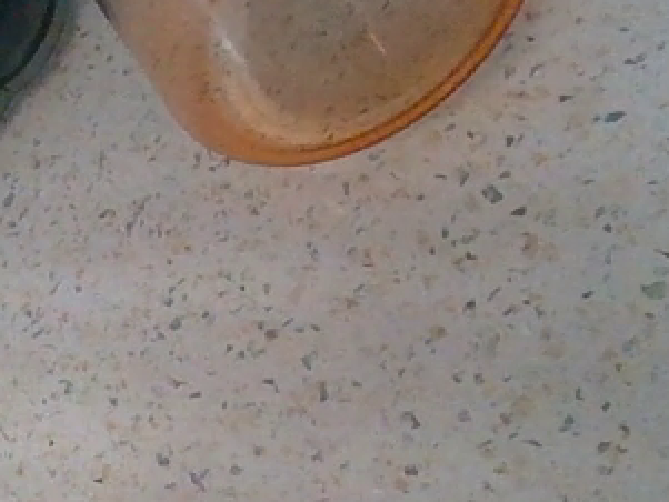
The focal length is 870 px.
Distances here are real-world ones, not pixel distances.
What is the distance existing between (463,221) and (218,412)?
0.071 meters

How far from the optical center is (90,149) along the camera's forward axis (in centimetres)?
26.0

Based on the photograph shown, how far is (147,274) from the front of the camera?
23.0cm

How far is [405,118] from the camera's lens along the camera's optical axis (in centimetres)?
19.8

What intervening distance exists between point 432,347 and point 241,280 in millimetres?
54

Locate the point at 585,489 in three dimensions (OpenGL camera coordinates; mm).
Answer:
(46, -44, -163)

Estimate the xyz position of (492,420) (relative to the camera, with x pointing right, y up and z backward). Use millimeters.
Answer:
(31, -34, -176)

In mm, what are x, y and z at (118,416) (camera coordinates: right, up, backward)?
(-55, -42, -216)

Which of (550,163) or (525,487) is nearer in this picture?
(525,487)

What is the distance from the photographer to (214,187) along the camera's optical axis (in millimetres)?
232

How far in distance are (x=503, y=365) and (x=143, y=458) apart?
0.090 metres

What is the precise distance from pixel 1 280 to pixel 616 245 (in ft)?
0.572

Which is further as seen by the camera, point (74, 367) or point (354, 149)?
point (74, 367)

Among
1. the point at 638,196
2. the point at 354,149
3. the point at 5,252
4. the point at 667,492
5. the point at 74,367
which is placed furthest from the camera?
the point at 5,252

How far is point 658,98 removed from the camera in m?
0.188

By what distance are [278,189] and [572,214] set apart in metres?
0.072

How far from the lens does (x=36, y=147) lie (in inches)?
10.71

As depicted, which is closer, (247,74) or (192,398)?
(192,398)

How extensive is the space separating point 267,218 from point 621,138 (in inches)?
3.25

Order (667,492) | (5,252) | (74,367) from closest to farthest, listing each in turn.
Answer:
(667,492), (74,367), (5,252)

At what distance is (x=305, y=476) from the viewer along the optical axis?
0.616ft

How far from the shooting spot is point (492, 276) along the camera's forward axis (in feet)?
0.617

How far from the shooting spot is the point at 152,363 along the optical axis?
0.718 feet
